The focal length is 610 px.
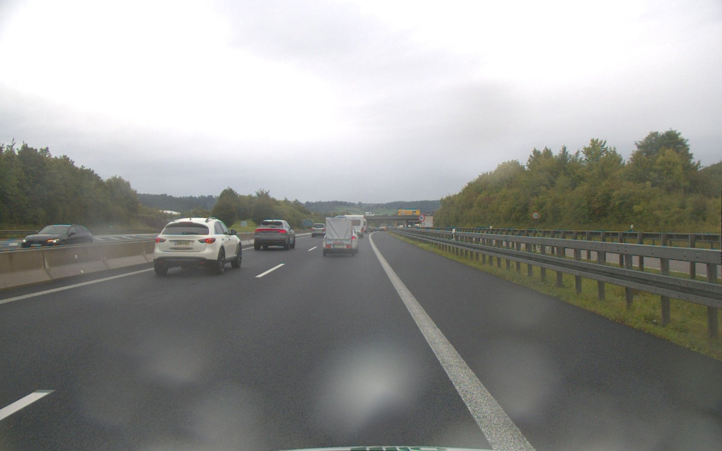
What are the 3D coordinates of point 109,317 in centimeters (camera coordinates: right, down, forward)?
(-421, 149, 994)

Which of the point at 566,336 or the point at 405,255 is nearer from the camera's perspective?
the point at 566,336

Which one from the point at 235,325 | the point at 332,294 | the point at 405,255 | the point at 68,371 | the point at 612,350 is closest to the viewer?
the point at 68,371

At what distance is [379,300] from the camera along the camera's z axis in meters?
12.3

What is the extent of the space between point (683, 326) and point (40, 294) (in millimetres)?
12368

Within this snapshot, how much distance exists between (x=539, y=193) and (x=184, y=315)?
74.5 m

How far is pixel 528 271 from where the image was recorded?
19.9 m

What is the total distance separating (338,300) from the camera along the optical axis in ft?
39.6

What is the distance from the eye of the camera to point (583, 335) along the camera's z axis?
339 inches

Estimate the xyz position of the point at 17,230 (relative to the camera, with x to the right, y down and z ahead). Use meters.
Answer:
(-41.27, 0.94, 71.65)

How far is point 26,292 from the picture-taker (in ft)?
43.7

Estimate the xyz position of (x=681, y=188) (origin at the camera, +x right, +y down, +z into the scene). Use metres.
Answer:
(26.19, -2.69, 50.47)

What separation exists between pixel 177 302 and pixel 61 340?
390cm

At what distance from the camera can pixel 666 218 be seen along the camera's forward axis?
42034 mm

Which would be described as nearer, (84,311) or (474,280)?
(84,311)

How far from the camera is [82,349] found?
285 inches

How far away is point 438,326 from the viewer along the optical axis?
9.10 meters

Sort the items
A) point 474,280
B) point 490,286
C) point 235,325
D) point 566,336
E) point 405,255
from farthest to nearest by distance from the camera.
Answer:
point 405,255 > point 474,280 > point 490,286 > point 235,325 > point 566,336

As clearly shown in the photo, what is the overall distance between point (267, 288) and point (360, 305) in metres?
3.87

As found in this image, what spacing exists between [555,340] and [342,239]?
20.9 meters

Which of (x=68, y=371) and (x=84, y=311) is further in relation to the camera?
(x=84, y=311)

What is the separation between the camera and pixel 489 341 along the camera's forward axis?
26.3 feet

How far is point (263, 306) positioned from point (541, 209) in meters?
67.4
